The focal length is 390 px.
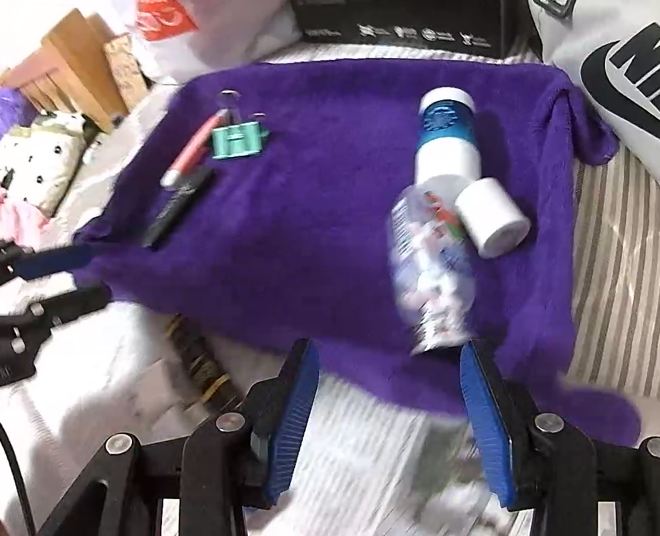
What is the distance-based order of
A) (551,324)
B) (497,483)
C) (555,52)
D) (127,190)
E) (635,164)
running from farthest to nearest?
1. (127,190)
2. (555,52)
3. (635,164)
4. (551,324)
5. (497,483)

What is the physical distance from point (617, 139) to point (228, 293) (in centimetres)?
27.6

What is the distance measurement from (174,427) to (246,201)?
6.20 inches

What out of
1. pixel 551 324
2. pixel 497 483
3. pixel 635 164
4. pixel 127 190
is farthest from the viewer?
pixel 127 190

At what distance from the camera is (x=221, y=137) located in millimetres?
290

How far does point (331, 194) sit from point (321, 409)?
13.2 centimetres

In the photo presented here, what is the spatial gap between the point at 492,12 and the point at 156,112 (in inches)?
14.84

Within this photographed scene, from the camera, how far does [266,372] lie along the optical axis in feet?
0.684

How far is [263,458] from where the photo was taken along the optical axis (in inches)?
2.89

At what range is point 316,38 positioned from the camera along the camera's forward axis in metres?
0.347

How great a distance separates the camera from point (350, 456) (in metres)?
0.173

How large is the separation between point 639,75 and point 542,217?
10.4 cm

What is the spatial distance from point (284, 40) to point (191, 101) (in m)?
0.122

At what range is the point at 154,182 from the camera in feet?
1.011

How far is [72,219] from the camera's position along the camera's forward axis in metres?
0.366

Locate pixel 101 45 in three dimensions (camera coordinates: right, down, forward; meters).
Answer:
(-0.551, -0.491, 0.664)

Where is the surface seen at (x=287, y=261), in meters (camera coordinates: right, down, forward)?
(-0.026, -0.004, 0.232)

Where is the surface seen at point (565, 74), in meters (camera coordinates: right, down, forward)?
(0.143, -0.122, 0.185)

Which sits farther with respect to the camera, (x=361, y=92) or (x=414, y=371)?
(x=361, y=92)

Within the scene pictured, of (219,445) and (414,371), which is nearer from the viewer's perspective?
(219,445)

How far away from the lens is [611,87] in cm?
16.4

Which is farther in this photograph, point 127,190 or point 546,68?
point 127,190

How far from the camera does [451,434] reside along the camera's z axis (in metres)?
0.161
